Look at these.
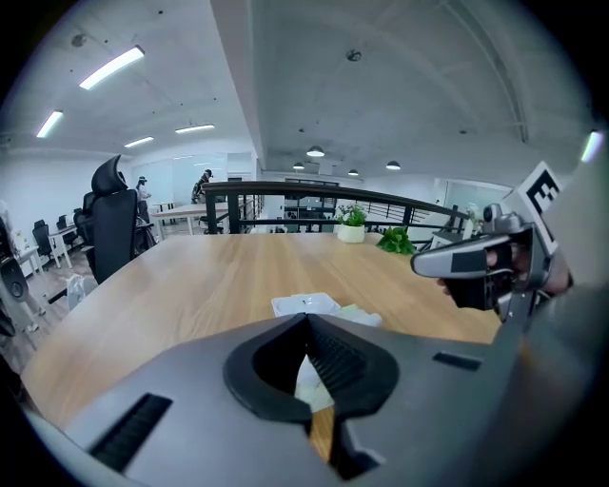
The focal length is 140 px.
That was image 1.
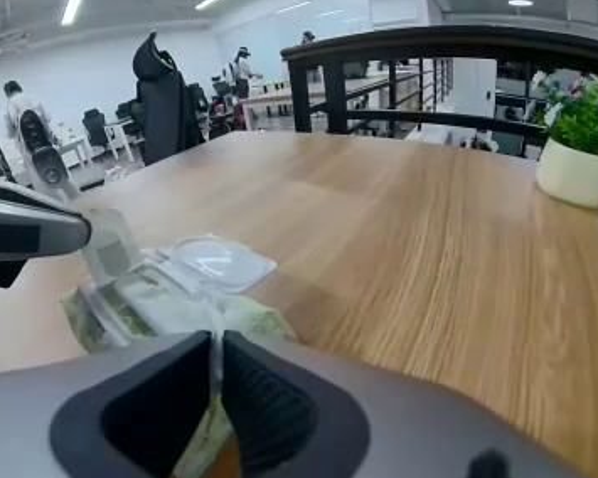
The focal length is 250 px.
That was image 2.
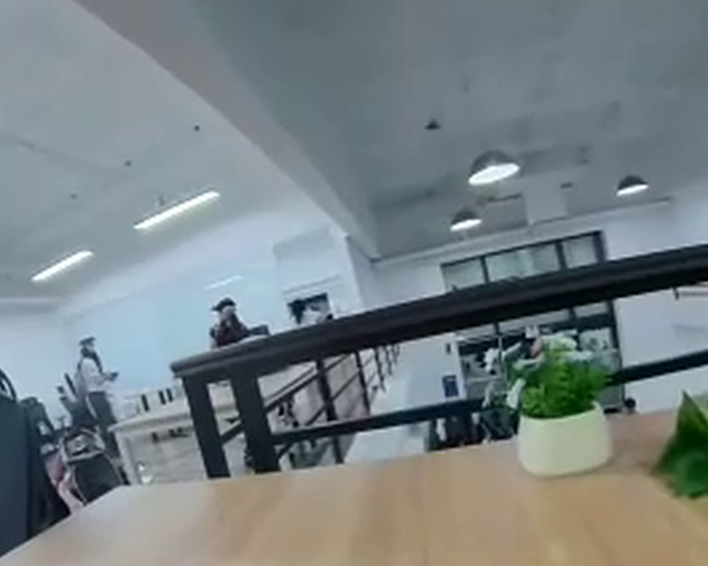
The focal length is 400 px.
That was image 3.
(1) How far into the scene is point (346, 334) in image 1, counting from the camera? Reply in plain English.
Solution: Point (346, 334) in image 1 sits 7cm from the camera.
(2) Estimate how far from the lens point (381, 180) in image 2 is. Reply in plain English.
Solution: The camera's distance to point (381, 180) in image 2 comes out to 41cm.
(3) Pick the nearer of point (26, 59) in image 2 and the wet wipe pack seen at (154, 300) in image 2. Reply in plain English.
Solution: Of point (26, 59) in image 2 and the wet wipe pack seen at (154, 300) in image 2, the lower depth value goes to the wet wipe pack seen at (154, 300) in image 2.
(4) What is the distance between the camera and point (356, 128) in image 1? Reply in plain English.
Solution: The distance from the camera to point (356, 128) in image 1 is 371cm.
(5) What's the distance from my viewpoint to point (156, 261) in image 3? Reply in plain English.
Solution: The camera's distance to point (156, 261) in image 3 comes out to 550cm.
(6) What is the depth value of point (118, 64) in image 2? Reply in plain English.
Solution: The depth of point (118, 64) in image 2 is 367cm.
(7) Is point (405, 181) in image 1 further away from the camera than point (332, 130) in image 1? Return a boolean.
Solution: True
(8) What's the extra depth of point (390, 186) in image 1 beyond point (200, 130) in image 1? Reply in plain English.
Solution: Measured from the camera, point (390, 186) in image 1 sits behind point (200, 130) in image 1 by 203cm.
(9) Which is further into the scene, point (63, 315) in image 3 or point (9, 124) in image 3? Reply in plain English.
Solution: Of point (63, 315) in image 3 and point (9, 124) in image 3, the one sitting further away is point (63, 315) in image 3.
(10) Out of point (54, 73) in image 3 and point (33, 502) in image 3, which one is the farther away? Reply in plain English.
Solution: Looking at point (54, 73) in image 3 and point (33, 502) in image 3, the one further back is point (54, 73) in image 3.
